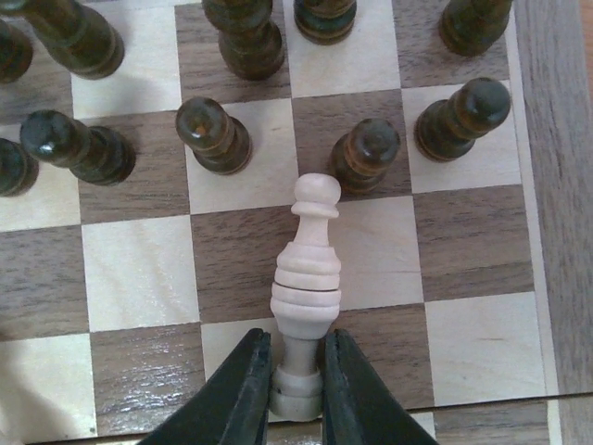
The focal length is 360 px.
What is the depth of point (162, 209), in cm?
10.0
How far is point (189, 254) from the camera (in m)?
0.099
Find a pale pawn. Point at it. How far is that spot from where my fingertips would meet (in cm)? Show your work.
Where the fingertips would meet: at (301, 344), depth ~ 9.6 cm
Pale pawn: at (306, 287), depth ~ 8.3 cm
Ahead = object depth - fingertip depth = 8.3 - 9.6 = -1.3 cm
Right of the fingertips ~ 0.1 cm
Down from the fingertips ~ -1.7 cm
Distance = sqrt(ahead**2 + right**2 + down**2) = sqrt((-1.3)**2 + 0.1**2 + (-1.7)**2) = 2.1 cm
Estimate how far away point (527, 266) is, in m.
0.099
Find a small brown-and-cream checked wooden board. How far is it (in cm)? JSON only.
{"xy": [134, 282], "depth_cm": 9.9}
